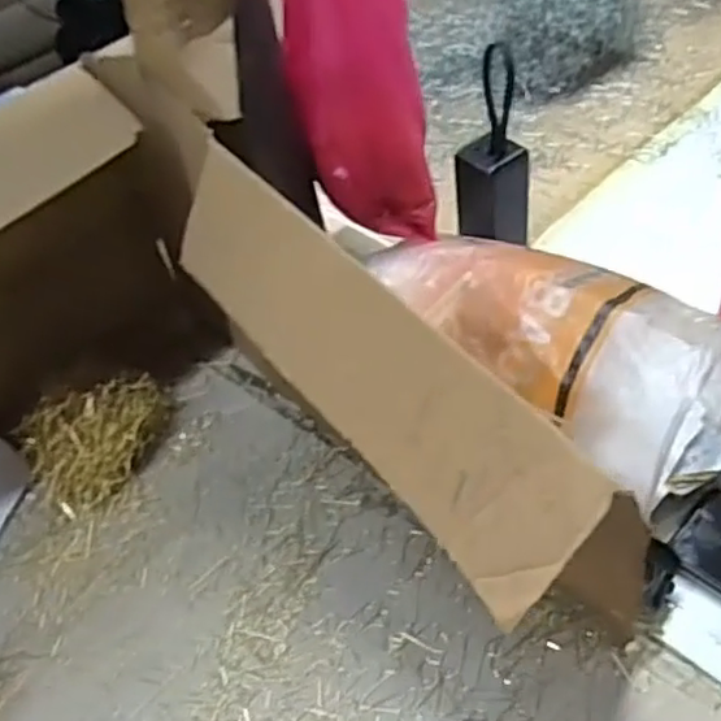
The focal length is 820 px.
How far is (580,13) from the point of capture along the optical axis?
3.188 feet

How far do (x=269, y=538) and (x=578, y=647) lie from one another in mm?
256

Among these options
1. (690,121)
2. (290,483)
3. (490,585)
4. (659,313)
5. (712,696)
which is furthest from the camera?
(690,121)

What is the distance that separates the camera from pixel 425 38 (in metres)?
1.172

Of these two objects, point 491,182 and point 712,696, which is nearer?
point 712,696

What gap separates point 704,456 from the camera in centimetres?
59.3

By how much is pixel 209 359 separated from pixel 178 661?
1.005 feet

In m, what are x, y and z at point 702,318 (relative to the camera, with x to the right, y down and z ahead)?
(0.254, -0.031, 0.581)

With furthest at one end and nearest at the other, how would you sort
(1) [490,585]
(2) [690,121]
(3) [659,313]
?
(2) [690,121]
(3) [659,313]
(1) [490,585]

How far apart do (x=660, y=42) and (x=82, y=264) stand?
2.637 feet

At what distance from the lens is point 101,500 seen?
697mm

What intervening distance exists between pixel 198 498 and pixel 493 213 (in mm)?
374

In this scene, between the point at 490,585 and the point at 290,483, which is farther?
the point at 290,483

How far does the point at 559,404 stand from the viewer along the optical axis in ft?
1.911

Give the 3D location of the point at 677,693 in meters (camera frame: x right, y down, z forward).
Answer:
(0.213, 0.224, 0.510)

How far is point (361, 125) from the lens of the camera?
0.639 m

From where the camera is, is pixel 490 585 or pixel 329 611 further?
pixel 329 611

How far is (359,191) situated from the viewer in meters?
0.654

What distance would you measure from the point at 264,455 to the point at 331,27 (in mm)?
338

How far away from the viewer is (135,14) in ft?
1.880

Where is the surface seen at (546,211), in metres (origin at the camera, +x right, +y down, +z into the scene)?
(0.205, -0.162, 0.887)

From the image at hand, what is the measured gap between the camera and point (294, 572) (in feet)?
2.055

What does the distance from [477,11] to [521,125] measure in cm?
31.5
